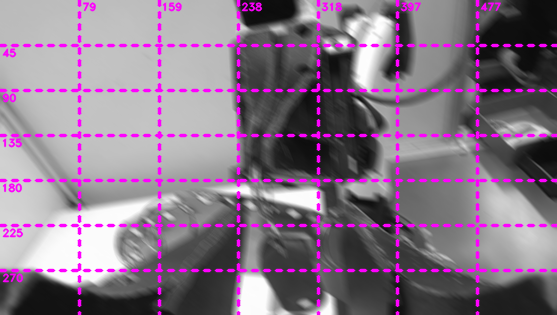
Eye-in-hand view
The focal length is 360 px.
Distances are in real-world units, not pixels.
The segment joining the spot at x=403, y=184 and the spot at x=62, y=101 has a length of 76.5 cm.
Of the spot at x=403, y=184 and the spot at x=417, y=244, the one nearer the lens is the spot at x=417, y=244.
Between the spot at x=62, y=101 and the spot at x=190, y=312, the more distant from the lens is the spot at x=62, y=101.
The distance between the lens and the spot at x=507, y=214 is 65.8 cm.
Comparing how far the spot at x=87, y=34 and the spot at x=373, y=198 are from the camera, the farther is the spot at x=87, y=34.
